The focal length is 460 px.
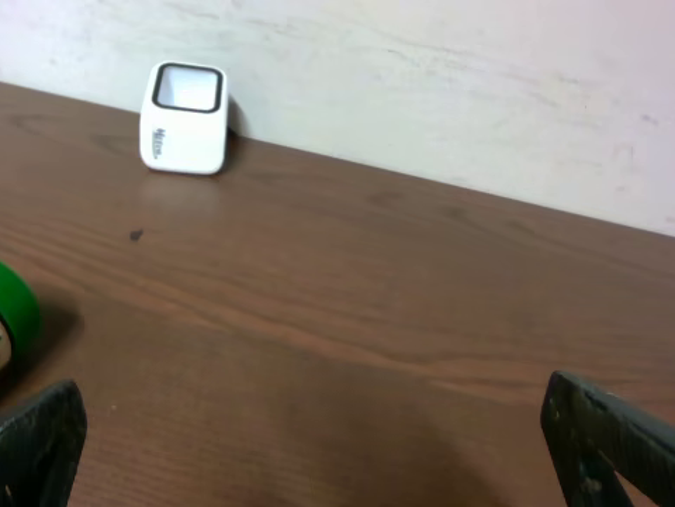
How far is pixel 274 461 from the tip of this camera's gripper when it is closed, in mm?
171

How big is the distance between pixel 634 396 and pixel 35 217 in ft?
1.613

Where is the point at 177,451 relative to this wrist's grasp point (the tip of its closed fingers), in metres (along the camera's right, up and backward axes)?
(-0.078, -0.071, -0.142)

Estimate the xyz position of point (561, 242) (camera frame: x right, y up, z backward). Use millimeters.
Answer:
(251, 12, -529)

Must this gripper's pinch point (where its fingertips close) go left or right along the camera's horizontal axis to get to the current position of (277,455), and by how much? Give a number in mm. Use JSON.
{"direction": "left", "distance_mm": 26}

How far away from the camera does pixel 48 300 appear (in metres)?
0.299

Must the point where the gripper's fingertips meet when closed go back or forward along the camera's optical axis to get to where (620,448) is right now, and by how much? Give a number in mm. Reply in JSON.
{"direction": "back", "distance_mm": 19}

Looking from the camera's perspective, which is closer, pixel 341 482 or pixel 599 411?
pixel 599 411

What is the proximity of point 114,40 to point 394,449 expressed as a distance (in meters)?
0.584

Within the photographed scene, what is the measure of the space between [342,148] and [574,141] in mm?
283

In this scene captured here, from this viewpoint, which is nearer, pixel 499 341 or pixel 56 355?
pixel 56 355

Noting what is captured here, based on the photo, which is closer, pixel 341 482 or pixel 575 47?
pixel 341 482

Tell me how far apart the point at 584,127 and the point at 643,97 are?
6.4 cm

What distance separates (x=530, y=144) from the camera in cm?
58.0

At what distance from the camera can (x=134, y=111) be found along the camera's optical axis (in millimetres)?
601

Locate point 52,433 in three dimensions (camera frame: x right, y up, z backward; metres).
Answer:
(-0.052, -0.033, -0.080)

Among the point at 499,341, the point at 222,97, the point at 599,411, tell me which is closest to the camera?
the point at 599,411

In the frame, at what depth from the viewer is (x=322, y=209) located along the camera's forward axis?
482mm

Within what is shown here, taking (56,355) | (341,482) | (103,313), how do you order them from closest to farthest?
(341,482) < (56,355) < (103,313)

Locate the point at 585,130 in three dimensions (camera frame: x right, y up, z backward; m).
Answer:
(0.296, 0.147, -0.564)

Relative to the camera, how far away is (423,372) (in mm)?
319

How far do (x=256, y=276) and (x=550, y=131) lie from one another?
0.415 meters

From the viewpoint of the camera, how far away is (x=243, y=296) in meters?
0.346

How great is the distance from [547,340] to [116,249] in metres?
0.356

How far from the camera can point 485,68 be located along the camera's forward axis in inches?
21.20

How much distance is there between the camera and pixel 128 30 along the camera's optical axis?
1.821ft

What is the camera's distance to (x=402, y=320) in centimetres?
36.0
